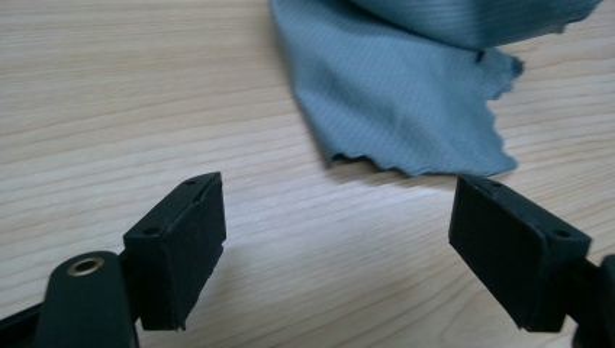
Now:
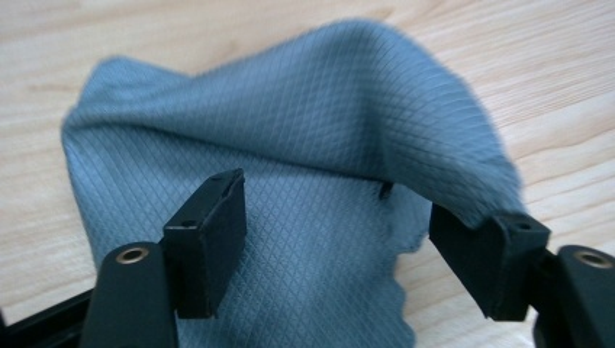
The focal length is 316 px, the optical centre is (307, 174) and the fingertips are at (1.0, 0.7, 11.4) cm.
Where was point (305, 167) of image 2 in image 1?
[422, 36]
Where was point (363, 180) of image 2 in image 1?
[463, 50]
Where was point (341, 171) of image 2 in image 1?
[447, 41]
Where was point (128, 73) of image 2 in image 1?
out of view
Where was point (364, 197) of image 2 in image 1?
[462, 61]
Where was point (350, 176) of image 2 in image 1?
[453, 46]
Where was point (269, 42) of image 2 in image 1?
out of view
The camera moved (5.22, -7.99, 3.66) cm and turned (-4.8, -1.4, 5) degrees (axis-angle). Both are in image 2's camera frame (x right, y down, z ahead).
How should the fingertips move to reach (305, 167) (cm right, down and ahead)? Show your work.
In image 1: (422, 36)
Lens distortion: small
Without the rotation = (422, 36) rotated by (4.8, 1.4, -5) degrees = (422, -9)
Disparity in y = -9 - 167 = -176 px
Pixels from centre = -9 - 174 = -183 px
Depth = (focal length × move down - pixels from centre × move ahead) / disparity = (316 × (-7.99) - (-183) × 3.66) / (-176) = (-2524.84 - (-669.78)) / (-176) = -1855.06 / (-176) = 10.5 cm
Right of the camera = (x - centre x) × depth / focal length = (305 - 307) × 10.5 / 316 = -0.1 cm
Down from the camera = (y - centre y) × depth / focal length = (167 - 174) × 10.5 / 316 = -0.2 cm
Offset = (right, down, depth) - fingertips = (-0.1, -0.2, 10.5) - (1.0, 0.7, 11.4) = (-1.1, -0.9, -0.9) cm
Between the fingers? maybe
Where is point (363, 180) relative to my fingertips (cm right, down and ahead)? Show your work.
In image 1: (463, 50)
Lens distortion: small
Without the rotation = (463, 50) rotated by (4.8, 1.4, -5) degrees = (466, 2)
Disparity in y = 2 - 180 = -178 px
Pixels from centre = 2 - 174 = -172 px
Depth = (focal length × move down - pixels from centre × move ahead) / disparity = (316 × (-7.99) - (-172) × 3.66) / (-178) = (-2524.84 - (-629.52)) / (-178) = -1895.32 / (-178) = 10.6 cm
Right of the camera = (x - centre x) × depth / focal length = (363 - 307) × 10.6 / 316 = 1.9 cm
Down from the camera = (y - centre y) × depth / focal length = (180 - 174) × 10.6 / 316 = 0.2 cm
Offset = (right, down, depth) - fingertips = (1.9, 0.2, 10.6) - (1.0, 0.7, 11.4) = (0.9, -0.5, -0.8) cm
Between the fingers? yes
